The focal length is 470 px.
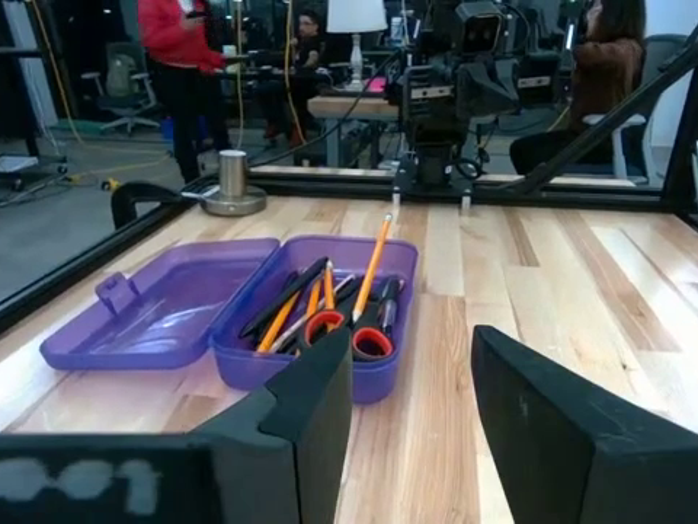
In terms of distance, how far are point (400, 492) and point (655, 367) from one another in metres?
0.236

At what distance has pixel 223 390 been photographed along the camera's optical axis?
0.344 meters

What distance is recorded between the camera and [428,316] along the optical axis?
0.432m

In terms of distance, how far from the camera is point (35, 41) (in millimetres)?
3909

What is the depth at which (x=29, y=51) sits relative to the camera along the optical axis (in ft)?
12.437

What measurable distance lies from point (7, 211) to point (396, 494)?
384.7cm

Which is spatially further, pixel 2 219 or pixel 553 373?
pixel 2 219

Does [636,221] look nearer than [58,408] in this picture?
No

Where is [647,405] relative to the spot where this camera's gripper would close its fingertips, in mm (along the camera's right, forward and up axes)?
(195, 209, -81)

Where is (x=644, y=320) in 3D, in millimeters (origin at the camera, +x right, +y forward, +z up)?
(272, 415, -54)

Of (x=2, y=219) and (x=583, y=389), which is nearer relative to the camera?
(x=583, y=389)

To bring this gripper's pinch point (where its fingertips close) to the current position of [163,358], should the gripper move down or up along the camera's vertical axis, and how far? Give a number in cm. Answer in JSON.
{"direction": "down", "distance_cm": 4.9}

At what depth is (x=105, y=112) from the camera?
4.693 meters

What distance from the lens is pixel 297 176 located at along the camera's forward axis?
82.5 centimetres

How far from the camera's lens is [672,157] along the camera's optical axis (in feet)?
2.152

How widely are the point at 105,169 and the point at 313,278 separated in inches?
167.25

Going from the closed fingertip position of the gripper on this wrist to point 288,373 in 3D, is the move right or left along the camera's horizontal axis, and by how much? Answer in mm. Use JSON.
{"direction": "left", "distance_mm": 26}

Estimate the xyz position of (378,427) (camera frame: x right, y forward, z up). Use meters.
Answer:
(0.020, 0.309, -0.109)

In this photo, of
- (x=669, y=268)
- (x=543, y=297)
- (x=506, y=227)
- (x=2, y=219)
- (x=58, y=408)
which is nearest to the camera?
(x=58, y=408)

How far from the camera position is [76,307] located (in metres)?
0.458

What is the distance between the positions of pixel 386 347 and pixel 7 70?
4.709m

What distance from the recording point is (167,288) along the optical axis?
49.1cm

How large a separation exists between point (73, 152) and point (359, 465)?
5310 mm

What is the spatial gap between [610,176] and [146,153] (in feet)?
14.492

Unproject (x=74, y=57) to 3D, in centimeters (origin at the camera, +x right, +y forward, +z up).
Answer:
(-242.2, 428.5, 181.0)

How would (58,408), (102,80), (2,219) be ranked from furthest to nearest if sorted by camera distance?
(102,80)
(2,219)
(58,408)

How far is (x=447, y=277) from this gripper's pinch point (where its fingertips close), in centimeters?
40.4
